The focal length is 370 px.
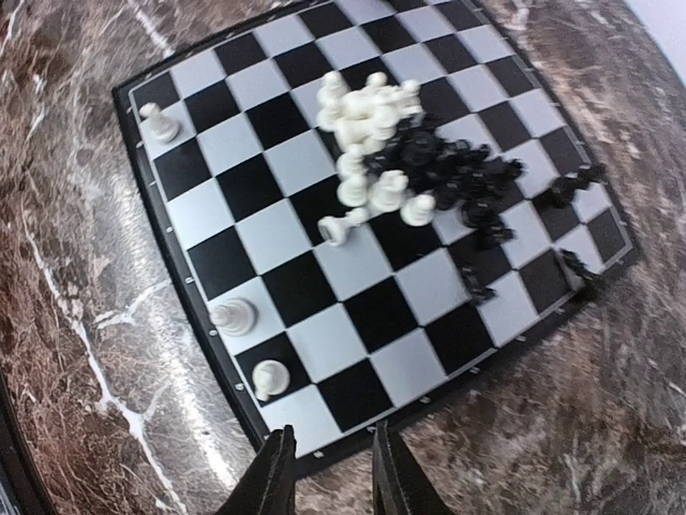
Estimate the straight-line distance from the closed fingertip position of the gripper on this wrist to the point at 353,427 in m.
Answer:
0.09

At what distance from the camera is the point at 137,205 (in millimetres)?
213

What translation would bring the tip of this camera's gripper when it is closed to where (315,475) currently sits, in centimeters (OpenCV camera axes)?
(-1.1, 7.5, 9.5)

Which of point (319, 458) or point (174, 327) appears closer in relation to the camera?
point (319, 458)

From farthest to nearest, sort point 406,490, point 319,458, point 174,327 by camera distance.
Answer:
point 174,327, point 319,458, point 406,490

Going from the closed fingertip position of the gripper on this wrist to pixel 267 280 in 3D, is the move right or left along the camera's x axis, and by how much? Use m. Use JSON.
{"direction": "left", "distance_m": 0.035}

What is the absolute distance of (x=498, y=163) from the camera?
201mm

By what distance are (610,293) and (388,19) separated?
24.8 centimetres

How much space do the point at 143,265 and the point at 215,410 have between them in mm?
98

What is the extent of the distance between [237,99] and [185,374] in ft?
0.55

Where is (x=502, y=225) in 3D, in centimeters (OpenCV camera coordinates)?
(9.0, -1.7, 18.1)

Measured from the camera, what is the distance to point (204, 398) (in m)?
0.20

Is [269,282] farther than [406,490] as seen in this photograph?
Yes

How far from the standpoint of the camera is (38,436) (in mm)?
186

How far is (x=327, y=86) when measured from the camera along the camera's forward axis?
0.20 meters

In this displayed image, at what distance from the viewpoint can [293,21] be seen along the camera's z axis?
0.717 ft

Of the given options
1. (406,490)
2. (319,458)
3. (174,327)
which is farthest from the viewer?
(174,327)

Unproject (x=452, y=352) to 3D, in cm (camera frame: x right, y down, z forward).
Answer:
(6.4, 5.0, 18.5)

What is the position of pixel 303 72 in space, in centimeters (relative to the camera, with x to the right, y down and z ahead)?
(-1.8, -11.7, 21.1)

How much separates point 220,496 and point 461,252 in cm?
20.3

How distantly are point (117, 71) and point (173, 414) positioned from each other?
25.6 cm

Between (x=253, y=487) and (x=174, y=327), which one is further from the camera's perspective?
(x=174, y=327)

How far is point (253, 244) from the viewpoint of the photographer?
193 millimetres

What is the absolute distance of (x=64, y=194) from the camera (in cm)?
21.5

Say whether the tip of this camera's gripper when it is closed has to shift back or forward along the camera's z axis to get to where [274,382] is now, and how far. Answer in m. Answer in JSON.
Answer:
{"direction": "forward", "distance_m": 0.081}

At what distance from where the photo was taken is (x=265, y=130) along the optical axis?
8.02 inches

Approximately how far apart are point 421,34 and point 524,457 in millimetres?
289
